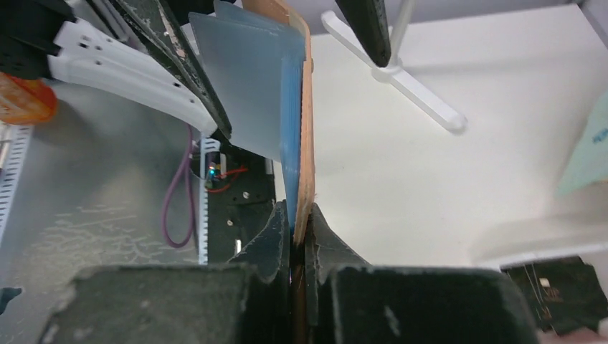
Comparing the surface at (536,262) and the surface at (48,87), the more distant object is the surface at (48,87).
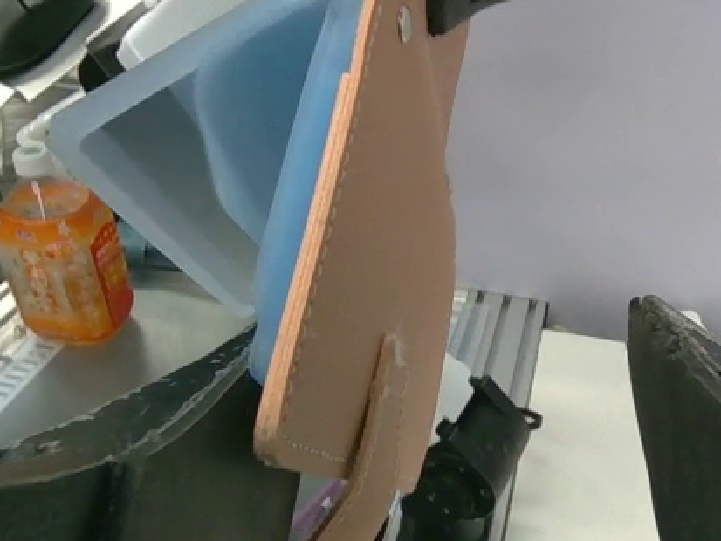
Comparing the surface at (51,423) and the surface at (374,126), the more distant object is the surface at (51,423).
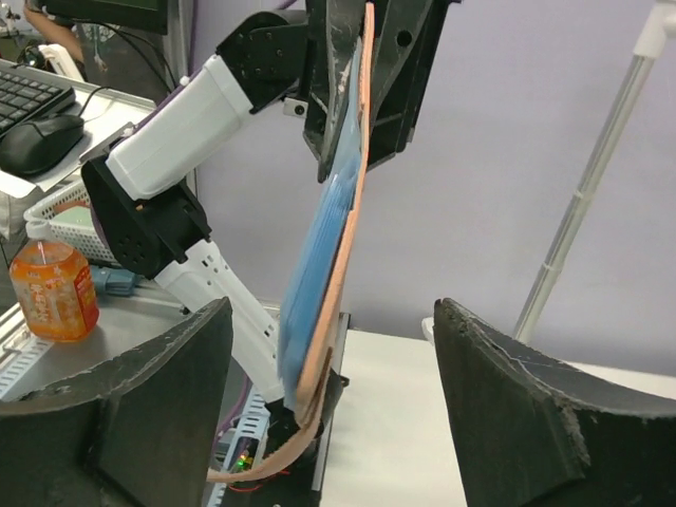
Comparing the surface at (573,417) and the surface at (501,49), the more distant object is the surface at (501,49).
